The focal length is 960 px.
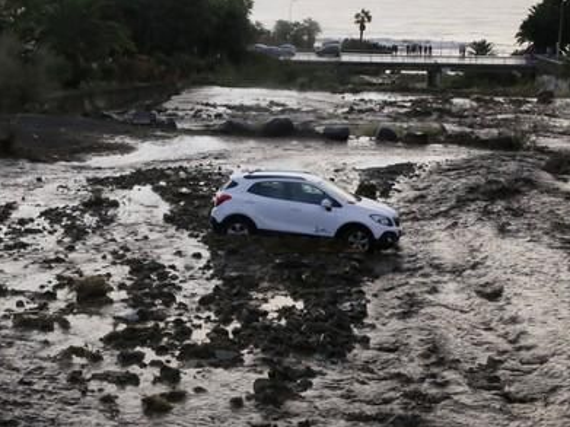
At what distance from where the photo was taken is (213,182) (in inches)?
1277

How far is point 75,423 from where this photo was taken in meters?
13.8

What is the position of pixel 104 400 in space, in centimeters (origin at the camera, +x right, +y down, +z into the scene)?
(-277, 286, 1457)

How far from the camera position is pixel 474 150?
43140mm

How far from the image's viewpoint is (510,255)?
23962mm

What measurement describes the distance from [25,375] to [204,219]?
1177 centimetres

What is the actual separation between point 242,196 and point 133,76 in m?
46.7

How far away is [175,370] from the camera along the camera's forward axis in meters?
15.6

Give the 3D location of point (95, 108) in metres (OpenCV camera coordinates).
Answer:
(-11.37, -6.31, 57.45)

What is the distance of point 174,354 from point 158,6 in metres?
65.2

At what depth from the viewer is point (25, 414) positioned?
551 inches

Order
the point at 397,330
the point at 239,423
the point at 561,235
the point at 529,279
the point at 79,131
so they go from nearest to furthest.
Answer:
1. the point at 239,423
2. the point at 397,330
3. the point at 529,279
4. the point at 561,235
5. the point at 79,131

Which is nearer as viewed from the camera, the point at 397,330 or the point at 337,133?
the point at 397,330

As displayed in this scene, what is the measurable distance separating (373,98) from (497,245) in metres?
48.5

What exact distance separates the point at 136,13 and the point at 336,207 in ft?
195

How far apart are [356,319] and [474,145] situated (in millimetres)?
27505

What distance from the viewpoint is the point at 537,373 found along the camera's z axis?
16.1 meters

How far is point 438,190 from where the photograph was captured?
1276 inches

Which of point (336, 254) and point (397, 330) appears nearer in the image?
point (397, 330)

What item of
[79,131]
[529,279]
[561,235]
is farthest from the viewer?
[79,131]

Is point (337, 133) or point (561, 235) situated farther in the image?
point (337, 133)

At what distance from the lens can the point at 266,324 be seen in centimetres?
1792

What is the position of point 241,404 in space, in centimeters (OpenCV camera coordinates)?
(-66, 288, 1446)
